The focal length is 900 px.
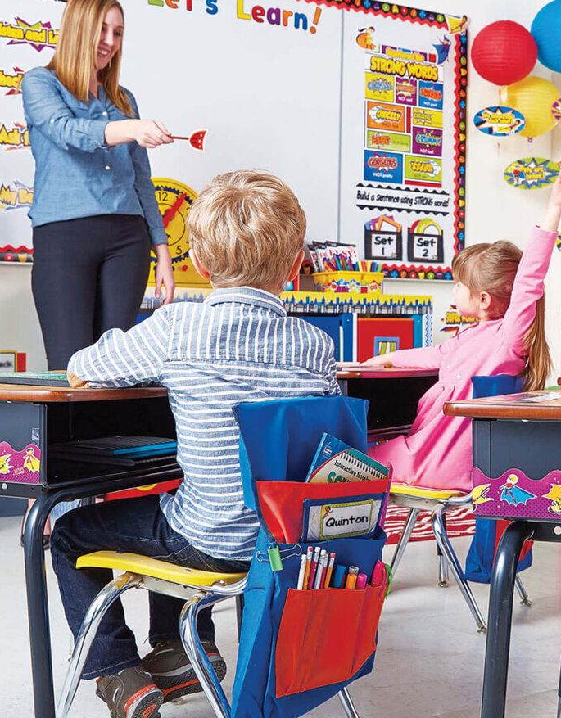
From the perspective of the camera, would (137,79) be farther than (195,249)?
Yes

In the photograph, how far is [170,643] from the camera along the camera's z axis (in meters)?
1.61

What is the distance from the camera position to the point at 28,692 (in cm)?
170

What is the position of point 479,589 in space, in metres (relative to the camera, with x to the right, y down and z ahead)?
(0.55, 0.64, 2.47)

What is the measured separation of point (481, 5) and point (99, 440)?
417cm

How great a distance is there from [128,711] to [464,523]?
214 cm

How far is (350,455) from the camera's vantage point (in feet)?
4.10

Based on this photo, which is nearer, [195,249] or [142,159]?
[195,249]

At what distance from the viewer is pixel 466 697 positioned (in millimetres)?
1692

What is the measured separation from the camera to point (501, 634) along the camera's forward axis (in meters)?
1.09

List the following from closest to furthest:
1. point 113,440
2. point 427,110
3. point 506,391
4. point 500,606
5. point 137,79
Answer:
point 500,606
point 113,440
point 506,391
point 137,79
point 427,110

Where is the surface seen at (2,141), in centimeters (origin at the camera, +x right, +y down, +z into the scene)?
(-110, -86, 356)

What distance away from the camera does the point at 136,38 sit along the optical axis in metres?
3.90

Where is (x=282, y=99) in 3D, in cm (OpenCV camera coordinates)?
(1, -125, 429)

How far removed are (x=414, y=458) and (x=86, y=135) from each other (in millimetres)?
1216

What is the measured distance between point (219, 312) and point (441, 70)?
3.93 metres

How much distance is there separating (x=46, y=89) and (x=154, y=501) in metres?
1.55

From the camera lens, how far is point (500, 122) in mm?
4486

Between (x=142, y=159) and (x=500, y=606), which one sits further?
(x=142, y=159)

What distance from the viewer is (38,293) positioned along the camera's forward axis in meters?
2.61

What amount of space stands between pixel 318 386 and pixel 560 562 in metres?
1.75

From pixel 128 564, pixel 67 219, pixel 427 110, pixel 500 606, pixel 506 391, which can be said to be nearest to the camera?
pixel 500 606

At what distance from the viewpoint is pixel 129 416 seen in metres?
1.76
